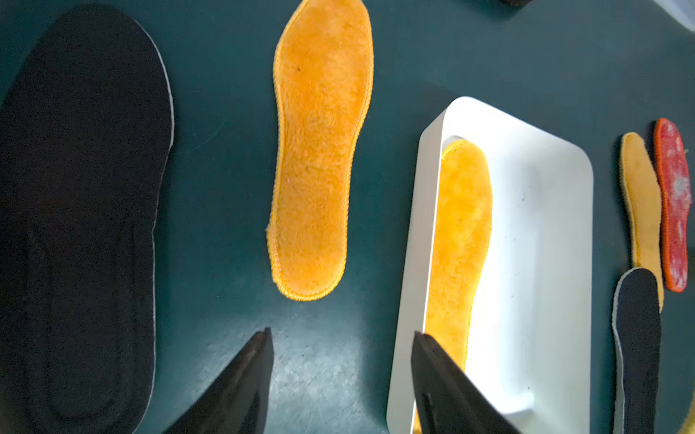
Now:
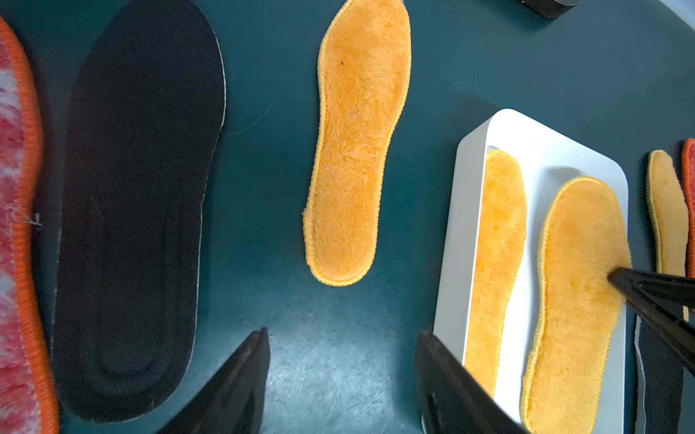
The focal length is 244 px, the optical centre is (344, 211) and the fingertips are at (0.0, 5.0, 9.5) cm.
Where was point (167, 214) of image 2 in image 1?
[116, 244]
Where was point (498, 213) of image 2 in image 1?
[462, 204]
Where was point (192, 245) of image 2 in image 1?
[145, 275]
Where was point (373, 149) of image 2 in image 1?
[337, 156]
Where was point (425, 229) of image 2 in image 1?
[396, 232]
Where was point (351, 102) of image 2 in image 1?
[311, 110]
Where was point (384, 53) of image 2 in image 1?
[344, 55]
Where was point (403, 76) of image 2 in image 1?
[365, 78]
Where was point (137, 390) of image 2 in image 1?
[95, 431]
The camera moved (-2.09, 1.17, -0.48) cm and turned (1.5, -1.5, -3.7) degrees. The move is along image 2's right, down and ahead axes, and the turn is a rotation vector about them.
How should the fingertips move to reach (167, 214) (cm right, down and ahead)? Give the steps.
Same point in image 1: (116, 244)
Lens distortion: small
With the camera's turn undone = (116, 244) rotated by (-1.5, 1.5, 3.7) degrees = (125, 235)
Shift in x = 125 - 167 = -42 px
Pixels from centre = 125 - 344 = -219 px
Depth = (focal length × move right - pixels from centre × move ahead) / shift = (244 × (-2.09) - (-219) × (-0.48)) / (-42) = (-509.96 - 105.12) / (-42) = -615.08 / (-42) = 14.6 cm
Right of the camera = (x - centre x) × depth / focal length = (167 - 344) × 14.6 / 244 = -10.6 cm
Down from the camera = (y - centre y) × depth / focal length = (214 - 211) × 14.6 / 244 = 0.2 cm
From the fingertips = (right, down, depth) - fingertips = (-10.6, 0.2, 14.6) - (0.0, 5.0, 9.5) = (-10.6, -4.8, 5.1) cm
Between the fingers? no
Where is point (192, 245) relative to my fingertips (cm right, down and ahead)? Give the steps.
Same point in image 1: (145, 275)
Lens distortion: small
With the camera's turn undone = (145, 275) rotated by (-1.5, 1.5, 3.7) degrees = (150, 268)
Shift in x = 150 - 192 = -42 px
Pixels from centre = 150 - 344 = -194 px
Depth = (focal length × move right - pixels from centre × move ahead) / shift = (244 × (-2.09) - (-194) × (-0.48)) / (-42) = (-509.96 - 93.12) / (-42) = -603.08 / (-42) = 14.4 cm
Right of the camera = (x - centre x) × depth / focal length = (192 - 344) × 14.4 / 244 = -9.0 cm
Down from the camera = (y - centre y) × depth / focal length = (245 - 211) × 14.4 / 244 = 2.0 cm
From the fingertips = (right, down, depth) - fingertips = (-9.0, 2.0, 14.4) - (0.0, 5.0, 9.5) = (-9.0, -3.0, 4.9) cm
Between the fingers? no
